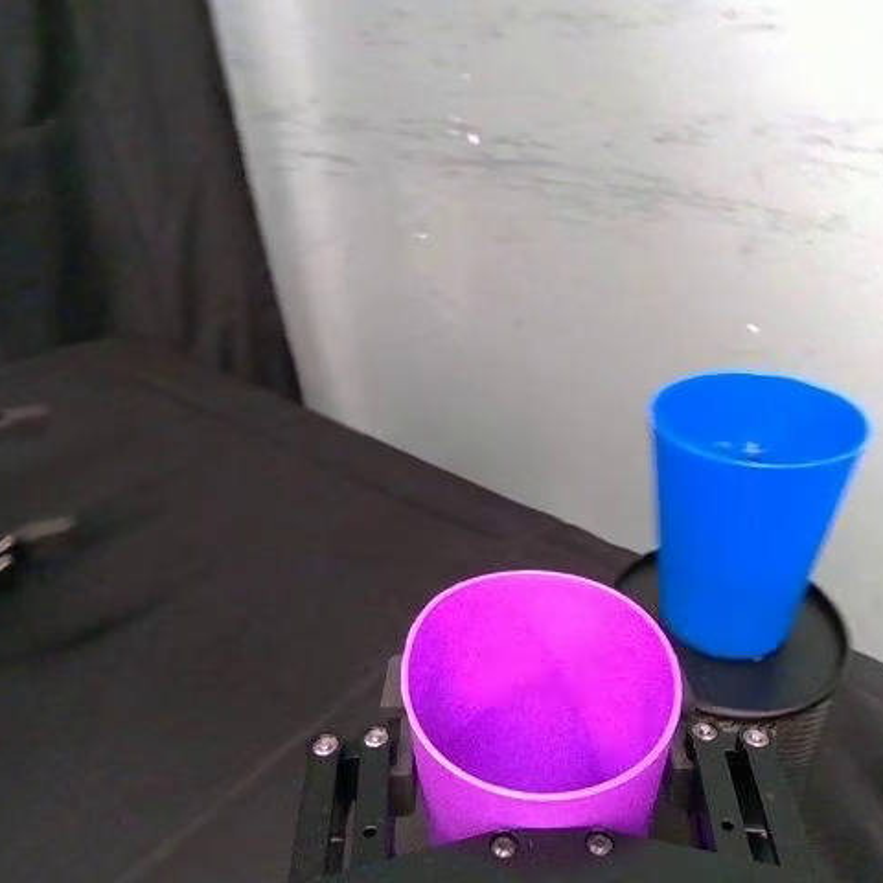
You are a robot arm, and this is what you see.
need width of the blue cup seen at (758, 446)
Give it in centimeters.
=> Probably around 5.0 centimeters.
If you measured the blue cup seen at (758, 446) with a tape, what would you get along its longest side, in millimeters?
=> Roughly 96 millimeters.
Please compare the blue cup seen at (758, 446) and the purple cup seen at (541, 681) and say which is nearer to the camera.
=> Should be the purple cup.
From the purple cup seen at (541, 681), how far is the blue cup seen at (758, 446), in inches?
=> It comes to 5.5 inches.
